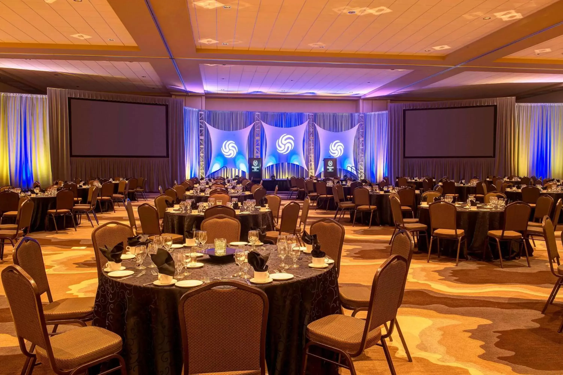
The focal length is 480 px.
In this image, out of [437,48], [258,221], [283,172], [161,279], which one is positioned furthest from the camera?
[283,172]

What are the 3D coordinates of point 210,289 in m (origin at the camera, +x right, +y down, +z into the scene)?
(-0.34, 0.49, 2.31)

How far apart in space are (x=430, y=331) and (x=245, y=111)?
56.1 feet

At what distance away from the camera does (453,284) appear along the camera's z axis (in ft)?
19.2

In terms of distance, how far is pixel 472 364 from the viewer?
362 cm

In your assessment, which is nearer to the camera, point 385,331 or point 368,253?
point 385,331

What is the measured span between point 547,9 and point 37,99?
15.3 meters

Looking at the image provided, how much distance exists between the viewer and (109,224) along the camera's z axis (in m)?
4.43

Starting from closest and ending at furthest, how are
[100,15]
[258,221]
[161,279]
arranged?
[161,279], [258,221], [100,15]

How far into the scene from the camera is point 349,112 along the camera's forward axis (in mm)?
21188

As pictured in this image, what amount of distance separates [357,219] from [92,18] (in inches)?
283

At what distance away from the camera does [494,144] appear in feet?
59.2

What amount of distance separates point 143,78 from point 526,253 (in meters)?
13.0

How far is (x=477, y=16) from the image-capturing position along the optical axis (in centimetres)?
898

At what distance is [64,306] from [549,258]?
13.8 ft

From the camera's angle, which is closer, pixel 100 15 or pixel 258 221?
pixel 258 221

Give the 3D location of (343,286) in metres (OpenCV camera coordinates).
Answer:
(0.51, 0.82, 3.94)

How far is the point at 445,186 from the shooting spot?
13.3 metres

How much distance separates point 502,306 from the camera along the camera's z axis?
196 inches

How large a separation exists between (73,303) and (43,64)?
11986 mm

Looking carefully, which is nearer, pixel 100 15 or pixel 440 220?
pixel 440 220

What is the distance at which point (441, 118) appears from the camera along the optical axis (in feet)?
61.6

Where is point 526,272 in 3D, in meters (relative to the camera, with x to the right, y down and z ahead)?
(3.29, 1.15, 6.44)
